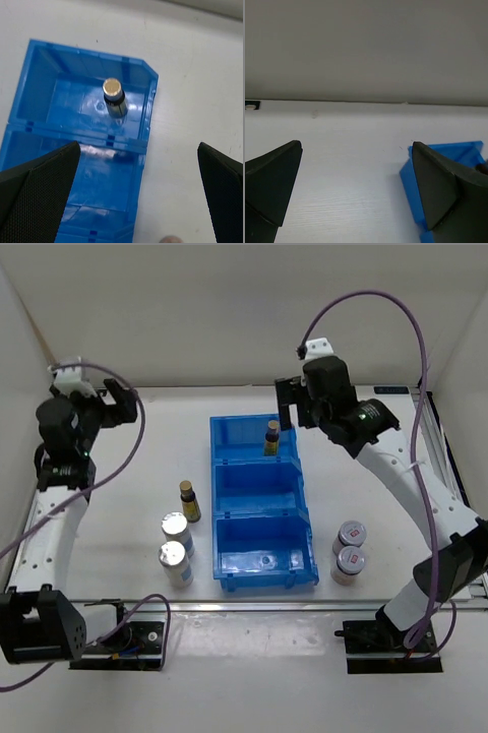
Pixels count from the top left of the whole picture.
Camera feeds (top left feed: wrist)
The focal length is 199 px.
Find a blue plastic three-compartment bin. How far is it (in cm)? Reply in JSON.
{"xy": [70, 104], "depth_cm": 44.2}
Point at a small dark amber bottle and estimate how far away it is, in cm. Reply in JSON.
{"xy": [113, 96], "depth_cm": 30.2}
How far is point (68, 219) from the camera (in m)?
0.348
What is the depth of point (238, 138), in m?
0.462
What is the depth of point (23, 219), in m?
0.082
